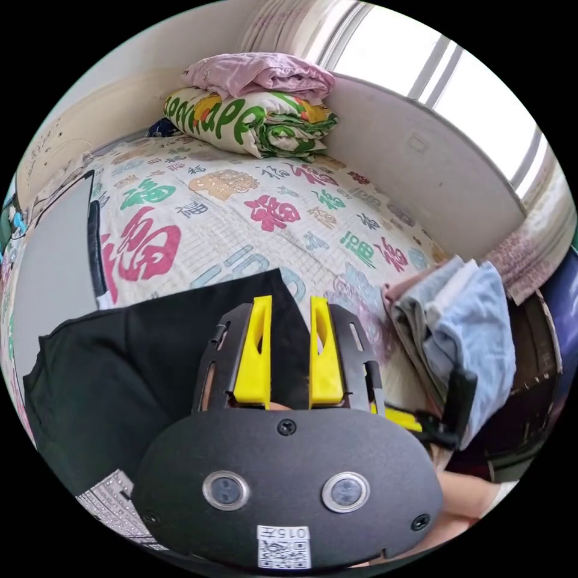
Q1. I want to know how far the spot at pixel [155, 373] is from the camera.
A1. It's 0.152 metres away.

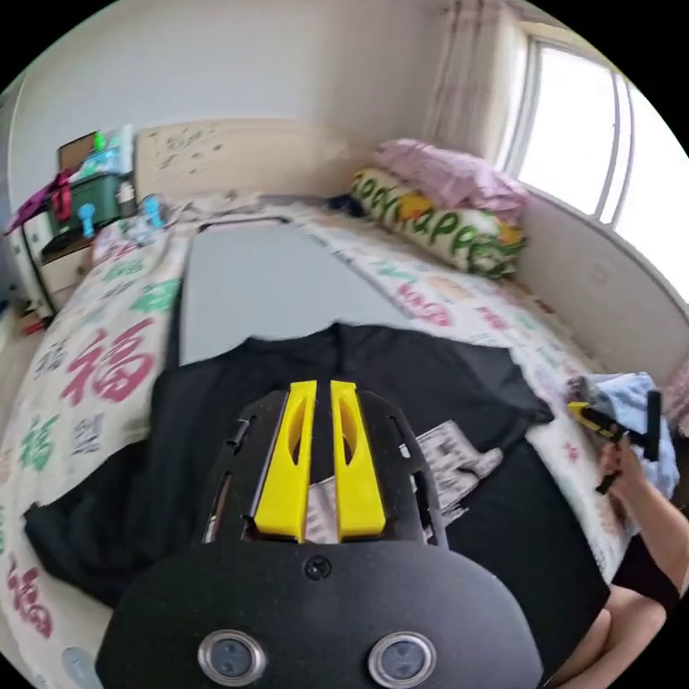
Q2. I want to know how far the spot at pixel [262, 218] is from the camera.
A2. It's 1.111 metres away.

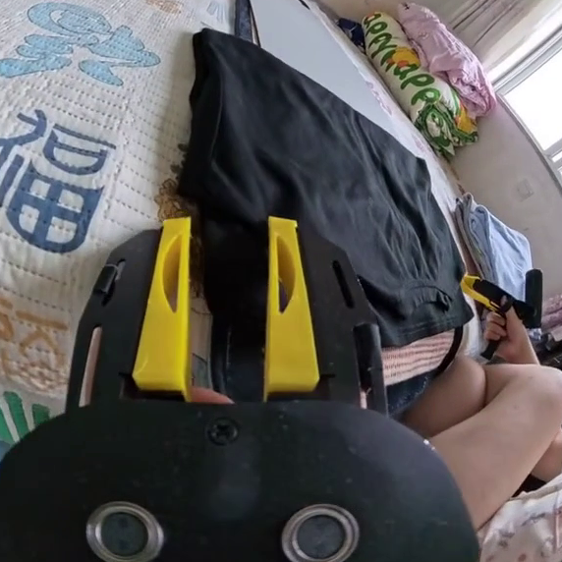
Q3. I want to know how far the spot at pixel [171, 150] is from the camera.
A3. It's 0.190 metres away.

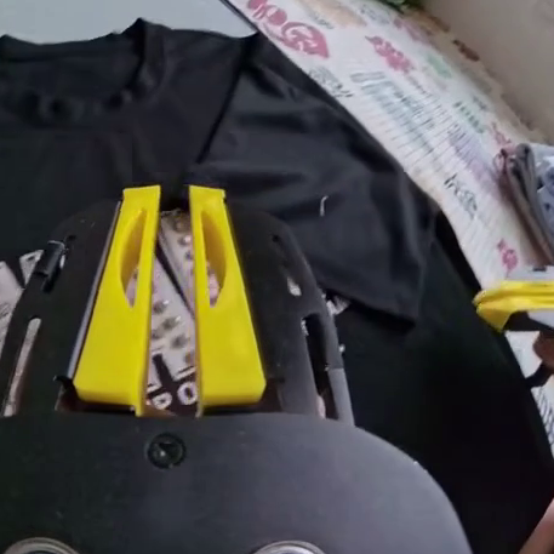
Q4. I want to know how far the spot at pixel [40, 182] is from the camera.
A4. It's 0.177 metres away.

